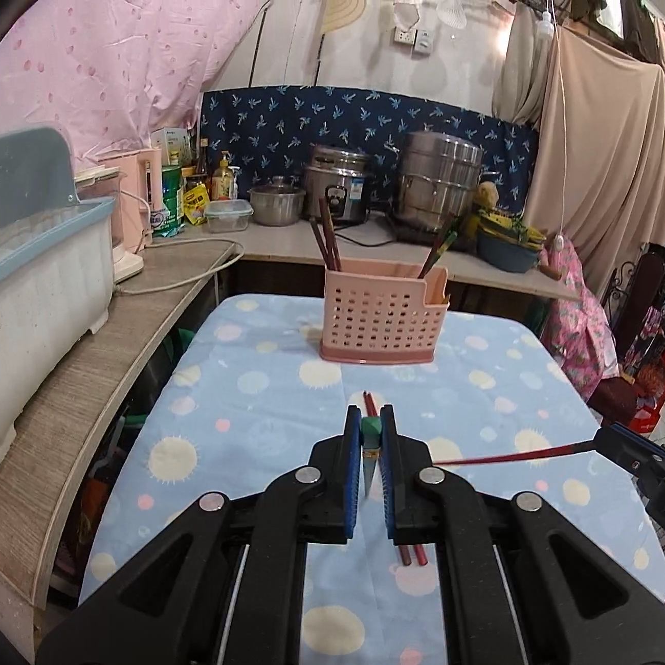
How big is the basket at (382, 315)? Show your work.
Real size ≈ 17.9 cm
Opposite edges: (324, 308), (443, 318)
Size in the image = sqrt((443 - 324)^2 + (318 - 308)^2) = 119 px
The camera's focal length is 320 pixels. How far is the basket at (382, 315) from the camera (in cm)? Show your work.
Depth = focal length * real size / size in the image = 320 * 17.9 / 119 = 48.1 cm
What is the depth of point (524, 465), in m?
0.35
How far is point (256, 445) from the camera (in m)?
0.33
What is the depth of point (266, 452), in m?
0.32
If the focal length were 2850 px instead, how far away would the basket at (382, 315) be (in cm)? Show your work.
Depth = focal length * real size / size in the image = 2850 * 17.9 / 119 = 428.7 cm
